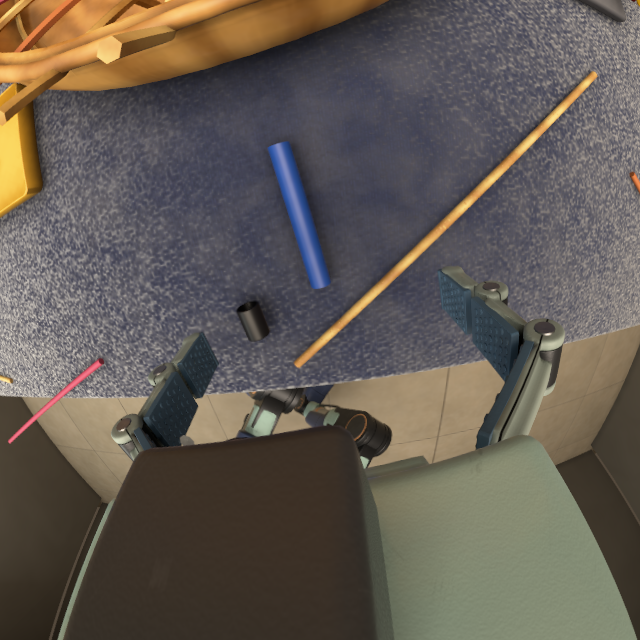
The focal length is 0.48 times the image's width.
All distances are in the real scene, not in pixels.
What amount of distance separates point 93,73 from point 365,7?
0.164 m

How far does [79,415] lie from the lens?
4.269ft

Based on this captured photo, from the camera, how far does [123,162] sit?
0.193 meters

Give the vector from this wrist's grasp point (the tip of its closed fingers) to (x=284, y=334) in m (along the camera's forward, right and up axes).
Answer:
(0.097, -0.032, -0.013)

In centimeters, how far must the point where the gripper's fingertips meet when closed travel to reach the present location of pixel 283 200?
10.3

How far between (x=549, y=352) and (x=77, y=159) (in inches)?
13.49

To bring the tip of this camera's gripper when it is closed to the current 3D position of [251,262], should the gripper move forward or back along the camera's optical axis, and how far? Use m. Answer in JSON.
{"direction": "forward", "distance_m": 0.066}

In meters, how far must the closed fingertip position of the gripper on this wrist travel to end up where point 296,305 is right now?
0.087

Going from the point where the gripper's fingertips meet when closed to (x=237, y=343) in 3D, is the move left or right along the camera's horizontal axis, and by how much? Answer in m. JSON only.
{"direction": "left", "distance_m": 0.075}

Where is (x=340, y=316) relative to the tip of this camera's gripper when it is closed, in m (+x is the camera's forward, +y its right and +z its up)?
(0.090, 0.017, 0.003)

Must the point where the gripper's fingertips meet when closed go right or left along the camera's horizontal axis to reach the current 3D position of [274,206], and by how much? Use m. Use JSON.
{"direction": "left", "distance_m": 0.034}

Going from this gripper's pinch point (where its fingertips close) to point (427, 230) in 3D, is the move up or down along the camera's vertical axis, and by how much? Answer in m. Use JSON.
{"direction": "up", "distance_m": 0.071}

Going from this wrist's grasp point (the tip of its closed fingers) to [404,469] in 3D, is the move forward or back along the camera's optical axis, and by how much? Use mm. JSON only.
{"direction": "back", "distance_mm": 121}

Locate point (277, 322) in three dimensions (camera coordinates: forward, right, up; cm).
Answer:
(26.4, -3.6, -0.2)

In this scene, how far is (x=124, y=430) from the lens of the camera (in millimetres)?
104

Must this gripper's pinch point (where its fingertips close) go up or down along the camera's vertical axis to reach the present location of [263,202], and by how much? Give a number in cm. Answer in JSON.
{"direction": "up", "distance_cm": 8.7}

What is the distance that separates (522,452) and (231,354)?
0.265 m

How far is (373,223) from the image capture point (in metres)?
0.226

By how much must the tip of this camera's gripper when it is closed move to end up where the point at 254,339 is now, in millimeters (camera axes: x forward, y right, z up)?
(75, -54, -16)

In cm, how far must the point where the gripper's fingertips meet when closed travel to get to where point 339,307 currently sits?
8.8
